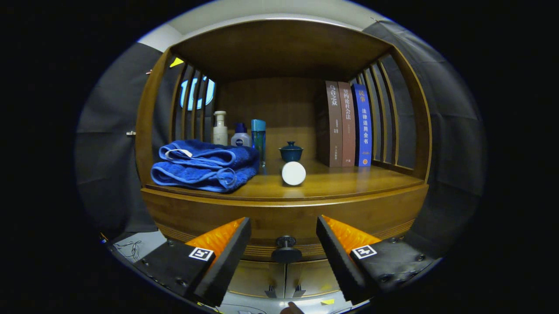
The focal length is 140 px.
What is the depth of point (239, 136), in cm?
39.8
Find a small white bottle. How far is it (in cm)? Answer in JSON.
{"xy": [240, 136], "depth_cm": 39.8}
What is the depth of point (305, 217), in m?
0.159
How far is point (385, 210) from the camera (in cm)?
15.9
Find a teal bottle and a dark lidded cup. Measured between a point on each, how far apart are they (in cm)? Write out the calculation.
Teal bottle: pixel (258, 137), depth ≈ 37.3 cm
Dark lidded cup: pixel (291, 151), depth ≈ 39.2 cm
Gap across the image ≈ 9.8 cm
Depth gap = 39.2 - 37.3 = 1.9 cm
Total distance = √(gap across the image² + depth gap²) = √(9.8² + 1.9²) = 10.0 cm
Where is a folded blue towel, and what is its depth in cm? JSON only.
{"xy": [205, 165], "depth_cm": 18.8}
